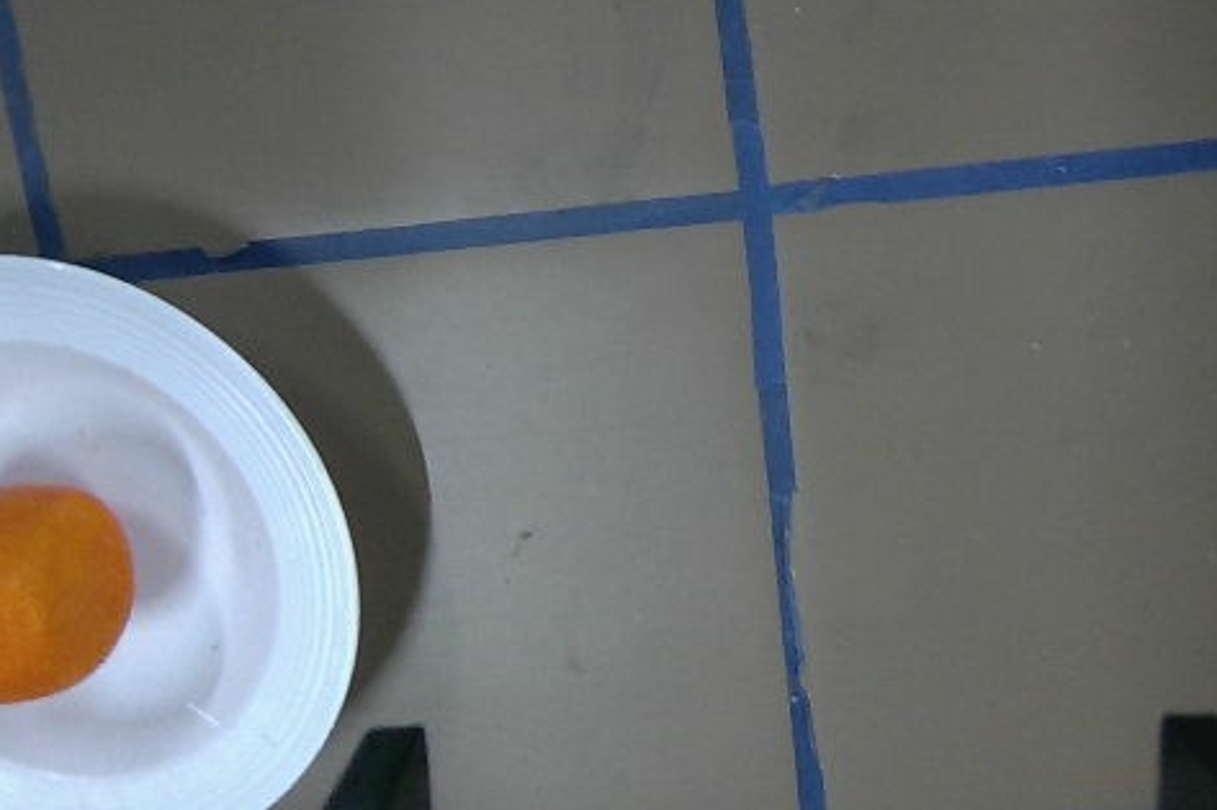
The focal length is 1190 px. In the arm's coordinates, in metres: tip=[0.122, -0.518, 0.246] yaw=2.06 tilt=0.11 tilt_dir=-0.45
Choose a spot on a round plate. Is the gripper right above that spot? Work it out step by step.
Round plate: pixel (19, 369)
Where the gripper would land: (799, 371)
Gap right in the picture ≈ -0.267 m
Gap up in the picture ≈ 0.004 m
Picture right, in the arm's axes = (cos(yaw), sin(yaw)) = (cos(2.06), sin(2.06)) = (-0.470, 0.883)
Picture up, in the arm's axes = (-sin(yaw), cos(yaw)) = (-0.883, -0.470)
Move = gap right × picture right + gap up × picture up = -0.267 × (-0.470, 0.883) + 0.004 × (-0.883, -0.470) = (0.122, -0.238) m
New position = tip + move = (0.122, -0.518) + (0.122, -0.238) = (0.244, -0.756) m
Length of the move = √(0.122² + (-0.238)²) = 0.267 m
Lined up (within 0.02 m)? 0.267 ≥ 0.02, so no
